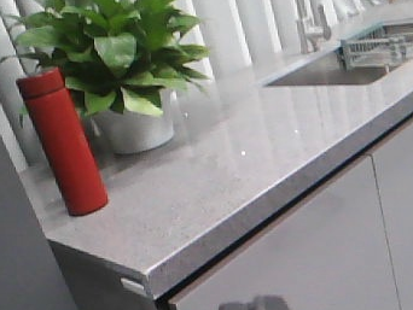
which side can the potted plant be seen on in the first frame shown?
Left

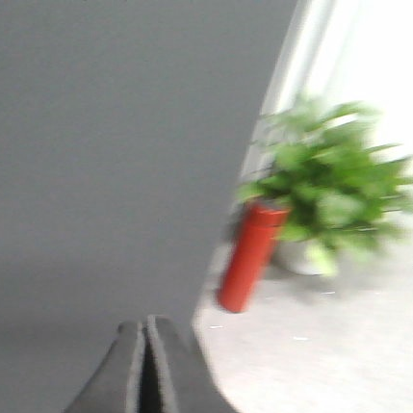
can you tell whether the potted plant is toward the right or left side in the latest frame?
Right

